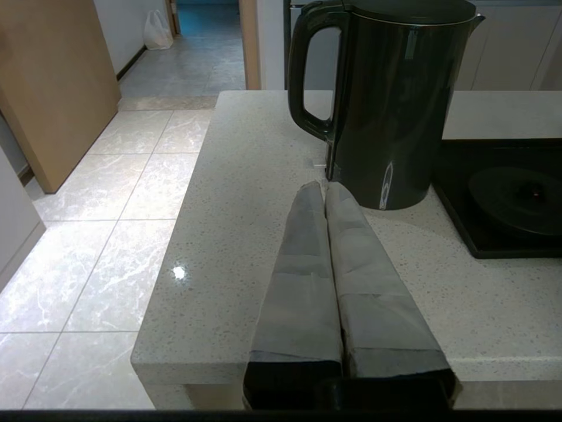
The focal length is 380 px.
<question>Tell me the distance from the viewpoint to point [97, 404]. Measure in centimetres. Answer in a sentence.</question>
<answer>In camera coordinates, point [97, 404] has a depth of 115.3 centimetres.</answer>
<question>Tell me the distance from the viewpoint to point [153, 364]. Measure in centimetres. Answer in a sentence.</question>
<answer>In camera coordinates, point [153, 364] has a depth of 32.7 centimetres.</answer>
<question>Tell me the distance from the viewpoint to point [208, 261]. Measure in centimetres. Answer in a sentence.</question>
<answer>In camera coordinates, point [208, 261] has a depth of 41.7 centimetres.</answer>
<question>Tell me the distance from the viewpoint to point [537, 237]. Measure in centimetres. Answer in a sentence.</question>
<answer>In camera coordinates, point [537, 237] has a depth of 41.9 centimetres.</answer>
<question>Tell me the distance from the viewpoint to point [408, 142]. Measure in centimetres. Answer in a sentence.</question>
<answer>In camera coordinates, point [408, 142] has a depth of 42.3 centimetres.</answer>
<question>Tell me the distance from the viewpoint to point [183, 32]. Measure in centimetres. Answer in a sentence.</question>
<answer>In camera coordinates, point [183, 32] has a depth of 470.3 centimetres.</answer>
